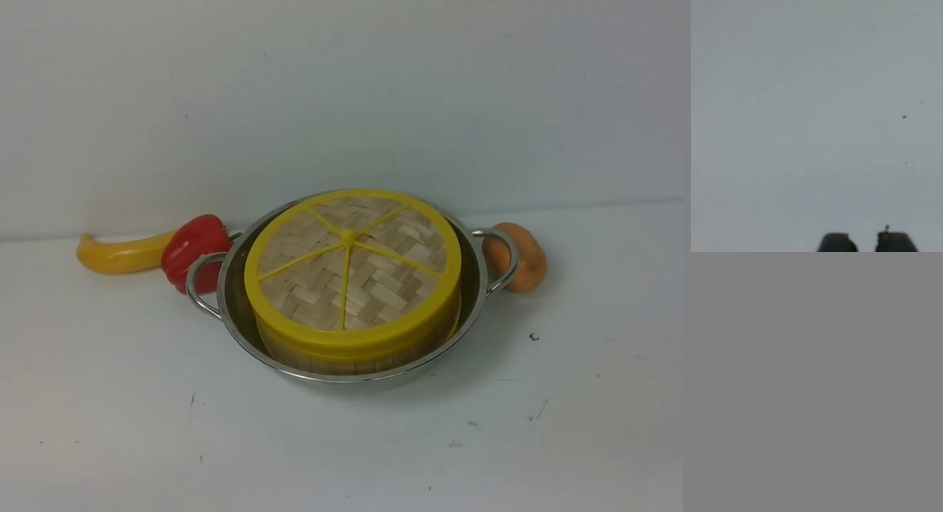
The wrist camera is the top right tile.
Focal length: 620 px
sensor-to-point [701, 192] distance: 322 mm
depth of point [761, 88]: 368 mm
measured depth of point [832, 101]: 344 mm
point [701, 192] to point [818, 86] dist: 90 mm
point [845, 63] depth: 365 mm
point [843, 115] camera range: 335 mm
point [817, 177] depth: 308 mm
